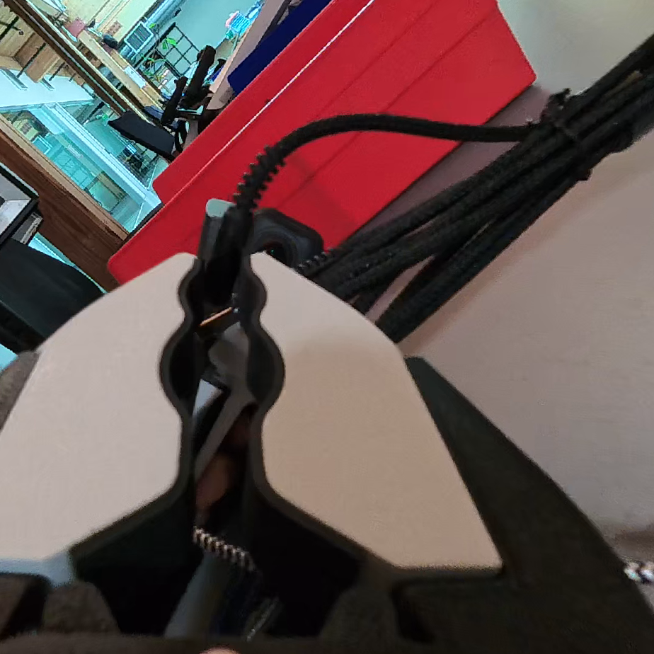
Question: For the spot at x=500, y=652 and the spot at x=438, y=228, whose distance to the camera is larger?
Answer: the spot at x=438, y=228

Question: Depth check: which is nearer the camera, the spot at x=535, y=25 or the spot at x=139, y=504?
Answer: The spot at x=139, y=504 is nearer.

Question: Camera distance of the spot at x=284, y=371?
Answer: The spot at x=284, y=371 sits about 9.4 cm away.

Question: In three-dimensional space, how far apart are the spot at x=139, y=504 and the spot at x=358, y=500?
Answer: ~2.7 cm

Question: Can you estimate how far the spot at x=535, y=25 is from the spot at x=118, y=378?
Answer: About 44.1 cm.

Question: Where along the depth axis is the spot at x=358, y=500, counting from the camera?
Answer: The depth is 7.5 cm.

